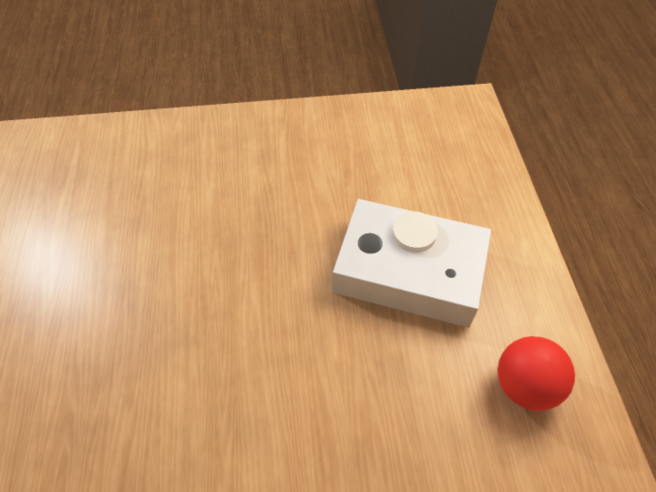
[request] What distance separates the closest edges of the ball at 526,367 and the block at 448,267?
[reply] about 4.3 cm
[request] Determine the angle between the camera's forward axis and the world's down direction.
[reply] about 34°
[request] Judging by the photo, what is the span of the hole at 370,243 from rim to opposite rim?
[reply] about 2.7 cm
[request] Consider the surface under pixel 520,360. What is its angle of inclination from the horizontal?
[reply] about 39°
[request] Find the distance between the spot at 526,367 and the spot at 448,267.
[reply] about 12.7 cm
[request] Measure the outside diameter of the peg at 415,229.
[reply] about 4.6 cm
